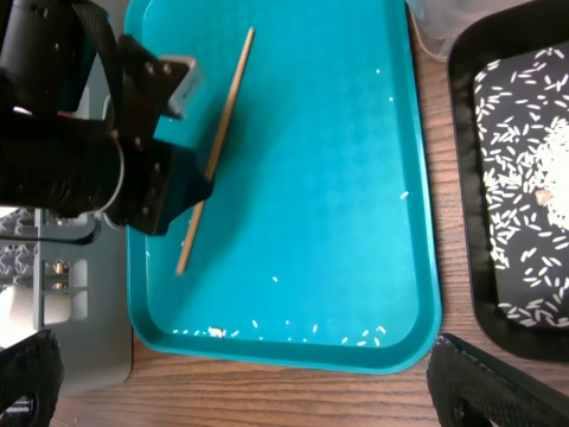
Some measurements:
> camera image wise should i go up or down to be aiming at the black tray at <535, 25>
[1] down
[2] up
2
> Along the approach direction, how far must the gripper still advance to reach the black tray at <535, 25>?
[1] 0.36 m
[2] 0.17 m
2
> Is the black tray at <535, 25> leftward or rightward of the gripper?
[1] right
[2] left
1
